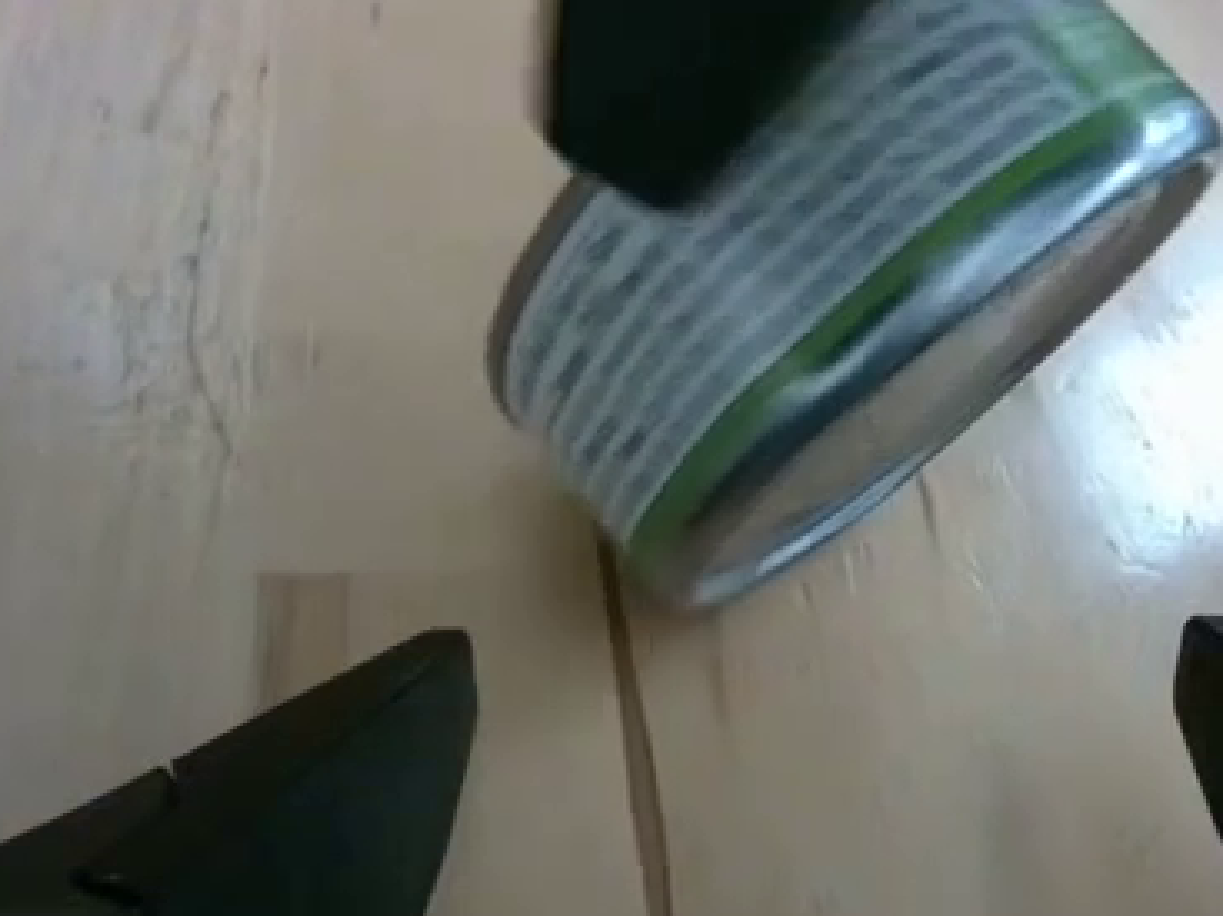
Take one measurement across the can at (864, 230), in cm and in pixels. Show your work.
True size: about 7.4 cm
Edges: (560, 475), (1124, 23)
Size in the image = sqrt((1124 - 560)^2 + (475 - 23)^2) = 723 px
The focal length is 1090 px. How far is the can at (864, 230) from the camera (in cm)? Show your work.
Depth = focal length * true size / size in the image = 1090 * 7.4 / 723 = 11.2 cm
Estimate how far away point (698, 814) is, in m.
0.139
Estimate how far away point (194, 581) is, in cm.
13.1
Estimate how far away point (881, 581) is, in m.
0.169
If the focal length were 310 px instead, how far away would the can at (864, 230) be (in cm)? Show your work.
Depth = focal length * true size / size in the image = 310 * 7.4 / 723 = 3.2 cm
